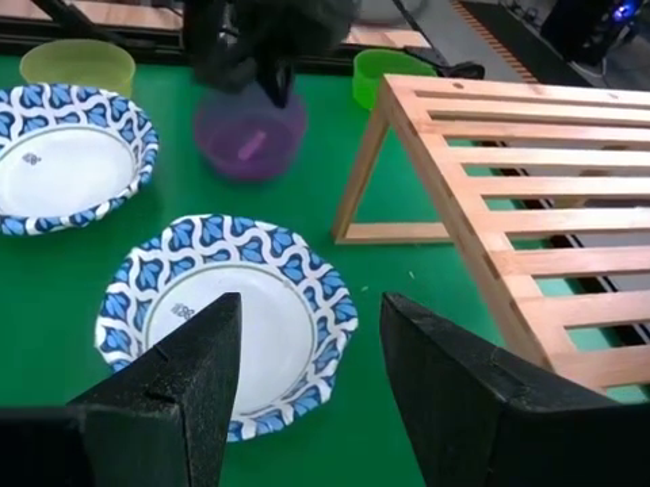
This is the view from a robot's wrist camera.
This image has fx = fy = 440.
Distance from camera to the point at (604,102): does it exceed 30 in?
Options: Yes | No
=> No
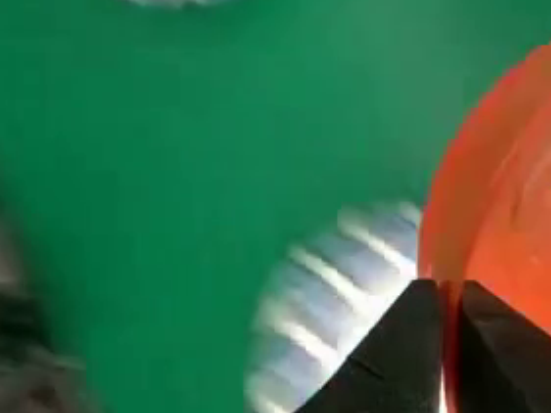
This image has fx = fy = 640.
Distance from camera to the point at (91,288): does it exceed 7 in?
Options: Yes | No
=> Yes
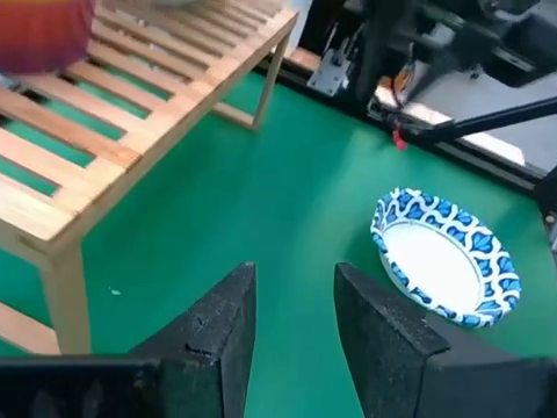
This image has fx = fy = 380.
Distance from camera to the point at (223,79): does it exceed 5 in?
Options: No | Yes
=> Yes
